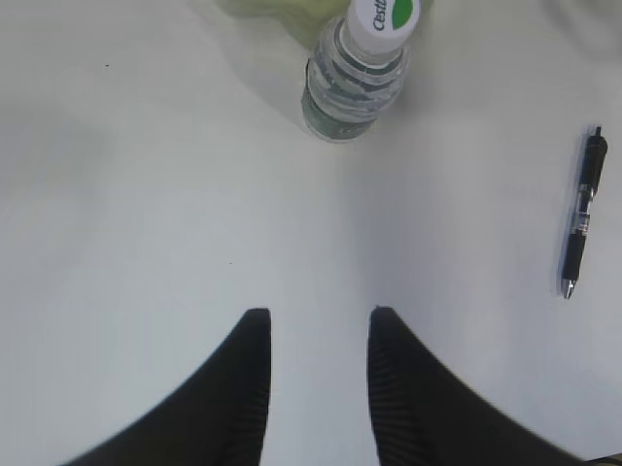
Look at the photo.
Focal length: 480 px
<question>Would the tool's pointing direction hit within 2 inches of the bottle located at (357,67)? True or false?</question>
<answer>False.</answer>
<question>Report fingertip-to-pen located at (597,145) range. Use inches. Number only.</question>
<answer>15.1</answer>
<question>If the end effector travels 10 inches straight along where it's pointed, does it stop short of the bottle located at (357,67)? True or false?</question>
<answer>False.</answer>
